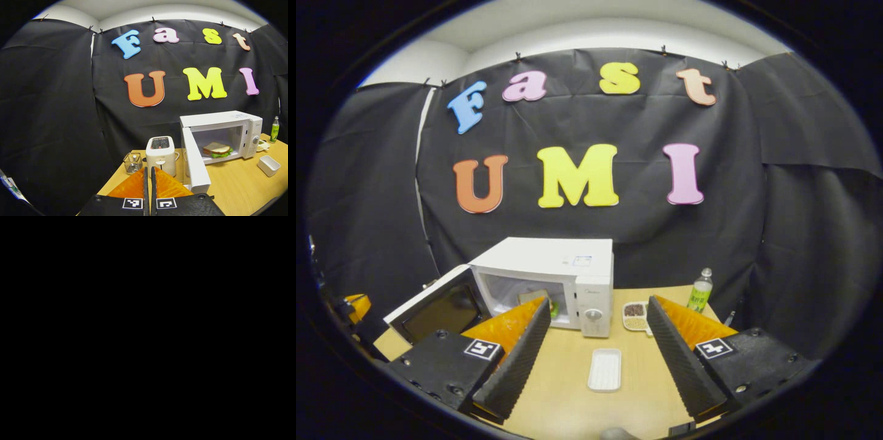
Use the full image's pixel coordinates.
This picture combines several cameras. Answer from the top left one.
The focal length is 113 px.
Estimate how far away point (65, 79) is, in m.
0.550
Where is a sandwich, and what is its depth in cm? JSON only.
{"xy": [217, 149], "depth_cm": 47.0}
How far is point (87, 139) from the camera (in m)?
0.692
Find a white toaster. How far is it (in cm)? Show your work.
Position in the image: (161, 155)
Opposite edges: (145, 158), (175, 156)
Size in pixels = sqrt((175 - 145)^2 + (158 - 156)^2) = 30 px
Physical size ≈ 11.6 cm
Distance from the camera = focal length * physical size / size in pixels = 113 * 11.6 / 30 = 43.7 cm
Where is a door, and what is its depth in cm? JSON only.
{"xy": [196, 160], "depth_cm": 20.1}
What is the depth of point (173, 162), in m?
0.426
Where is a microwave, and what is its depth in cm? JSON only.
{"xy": [227, 126], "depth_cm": 41.0}
